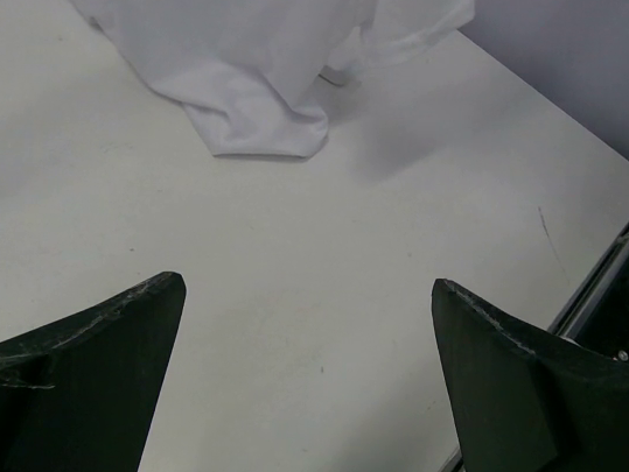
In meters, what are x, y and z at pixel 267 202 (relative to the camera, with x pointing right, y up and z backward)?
(-0.043, 0.032, -0.429)

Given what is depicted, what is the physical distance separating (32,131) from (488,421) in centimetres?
44.8

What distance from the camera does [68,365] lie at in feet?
0.284

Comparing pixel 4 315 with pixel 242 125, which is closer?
pixel 4 315

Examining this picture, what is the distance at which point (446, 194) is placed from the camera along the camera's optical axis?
494 millimetres

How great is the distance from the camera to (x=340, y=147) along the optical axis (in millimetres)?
495

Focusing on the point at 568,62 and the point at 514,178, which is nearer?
the point at 514,178

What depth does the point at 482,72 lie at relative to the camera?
65.9 centimetres

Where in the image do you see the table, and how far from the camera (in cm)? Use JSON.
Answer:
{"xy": [265, 232], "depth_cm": 40.9}

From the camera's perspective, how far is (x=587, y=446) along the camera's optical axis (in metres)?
0.061

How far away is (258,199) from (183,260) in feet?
0.305

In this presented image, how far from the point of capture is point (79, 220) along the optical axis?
37.3 cm

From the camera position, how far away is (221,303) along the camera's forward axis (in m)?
0.361

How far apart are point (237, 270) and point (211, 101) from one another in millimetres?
198

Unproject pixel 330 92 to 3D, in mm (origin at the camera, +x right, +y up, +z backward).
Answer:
(20, 171, -545)

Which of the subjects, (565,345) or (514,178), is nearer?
(565,345)

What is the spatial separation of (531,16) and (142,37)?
53.8 cm

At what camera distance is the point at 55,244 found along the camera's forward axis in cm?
35.7
